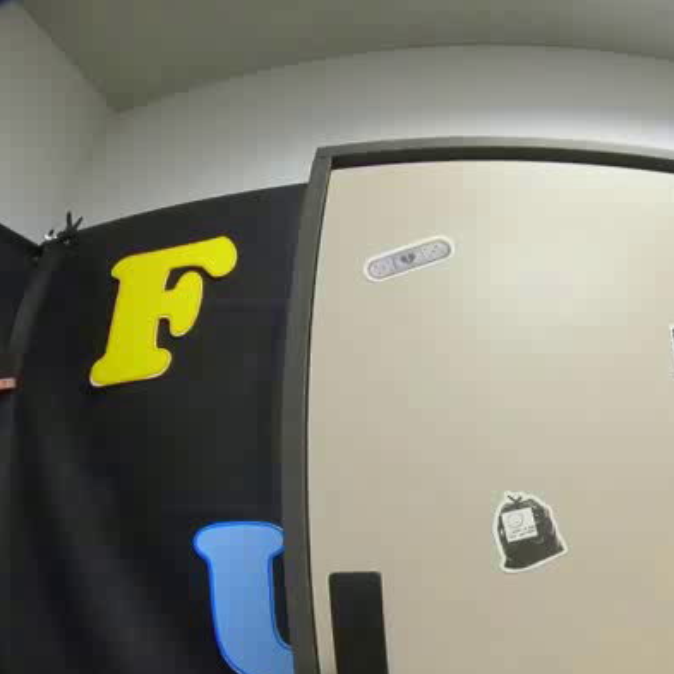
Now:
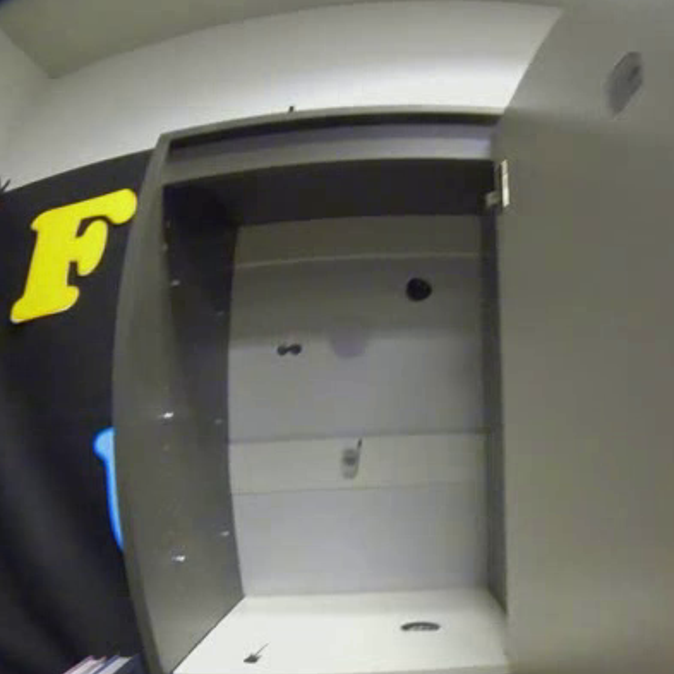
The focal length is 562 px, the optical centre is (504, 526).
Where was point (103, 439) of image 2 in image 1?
[208, 534]
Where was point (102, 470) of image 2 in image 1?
[204, 569]
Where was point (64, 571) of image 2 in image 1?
[153, 662]
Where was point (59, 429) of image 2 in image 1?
[150, 517]
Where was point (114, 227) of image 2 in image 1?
[211, 280]
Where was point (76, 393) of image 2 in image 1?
[169, 479]
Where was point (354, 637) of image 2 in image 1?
out of view
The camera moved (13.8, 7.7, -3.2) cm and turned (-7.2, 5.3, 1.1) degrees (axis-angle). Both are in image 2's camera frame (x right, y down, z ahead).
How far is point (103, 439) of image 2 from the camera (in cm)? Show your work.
Same point in image 1: (208, 534)
Lens distortion: too large to triangulate
Depth: about 75.4 cm
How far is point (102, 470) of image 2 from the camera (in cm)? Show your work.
Same point in image 1: (204, 569)
Lens distortion: too large to triangulate
Depth: about 76.0 cm
